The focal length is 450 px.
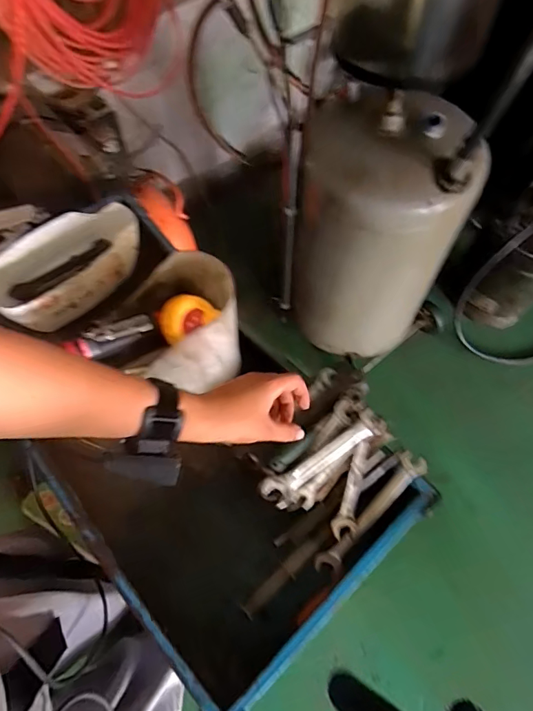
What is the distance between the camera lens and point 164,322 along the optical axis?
605mm

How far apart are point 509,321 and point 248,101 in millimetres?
1093

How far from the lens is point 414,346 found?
1507mm

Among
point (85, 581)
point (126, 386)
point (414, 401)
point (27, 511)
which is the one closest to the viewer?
point (126, 386)

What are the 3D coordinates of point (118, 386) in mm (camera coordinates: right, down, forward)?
(-120, 26, 367)

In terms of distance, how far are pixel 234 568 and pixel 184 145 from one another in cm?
135.2

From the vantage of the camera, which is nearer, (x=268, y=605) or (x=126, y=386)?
(x=126, y=386)

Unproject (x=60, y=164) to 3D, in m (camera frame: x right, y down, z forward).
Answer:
(-0.413, -0.384, 0.904)

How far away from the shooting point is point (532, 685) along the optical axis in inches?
43.87

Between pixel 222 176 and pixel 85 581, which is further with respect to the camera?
pixel 222 176

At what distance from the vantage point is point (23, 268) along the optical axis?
71.4 cm

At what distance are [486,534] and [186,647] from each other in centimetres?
105.7

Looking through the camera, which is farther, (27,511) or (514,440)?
(514,440)

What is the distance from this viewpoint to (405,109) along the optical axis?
0.841 metres

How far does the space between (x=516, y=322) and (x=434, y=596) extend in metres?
0.838

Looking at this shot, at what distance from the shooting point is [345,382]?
0.600m

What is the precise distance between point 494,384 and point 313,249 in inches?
30.86

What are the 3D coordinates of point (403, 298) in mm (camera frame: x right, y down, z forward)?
(324, -134, 1061)

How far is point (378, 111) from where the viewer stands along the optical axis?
32.80 inches

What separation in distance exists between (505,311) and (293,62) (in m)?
0.983

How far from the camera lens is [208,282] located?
2.236ft

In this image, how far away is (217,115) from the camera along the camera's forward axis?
1.542 m

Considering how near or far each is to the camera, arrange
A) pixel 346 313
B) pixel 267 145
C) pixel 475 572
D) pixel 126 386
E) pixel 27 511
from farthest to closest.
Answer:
1. pixel 267 145
2. pixel 475 572
3. pixel 346 313
4. pixel 27 511
5. pixel 126 386
